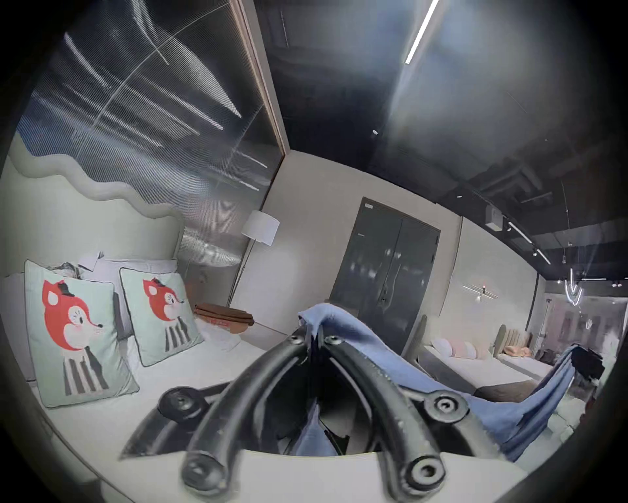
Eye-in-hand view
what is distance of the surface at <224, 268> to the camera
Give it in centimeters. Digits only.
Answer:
208.1
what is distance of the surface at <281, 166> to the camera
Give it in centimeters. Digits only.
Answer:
276.2
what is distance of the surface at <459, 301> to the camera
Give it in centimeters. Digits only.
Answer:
253.2
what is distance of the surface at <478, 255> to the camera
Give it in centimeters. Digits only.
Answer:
257.6
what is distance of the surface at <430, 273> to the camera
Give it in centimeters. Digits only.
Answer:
261.4
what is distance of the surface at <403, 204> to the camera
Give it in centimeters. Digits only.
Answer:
270.4
